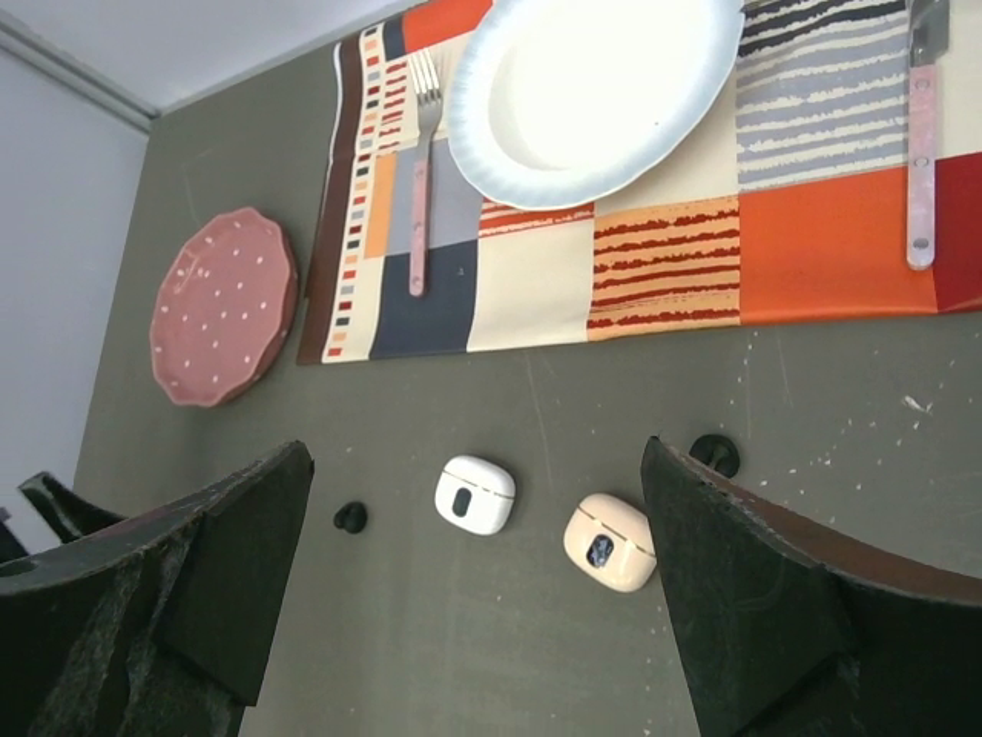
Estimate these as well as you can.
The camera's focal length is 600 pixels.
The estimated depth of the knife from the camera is 11.9 in.
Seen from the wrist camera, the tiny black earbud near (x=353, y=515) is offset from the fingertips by 3.8 in to the left.
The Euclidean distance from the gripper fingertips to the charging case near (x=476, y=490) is 9.4 in.
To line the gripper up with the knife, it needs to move 8.8 in to the right.
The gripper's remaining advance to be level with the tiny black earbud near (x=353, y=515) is 4.9 in.
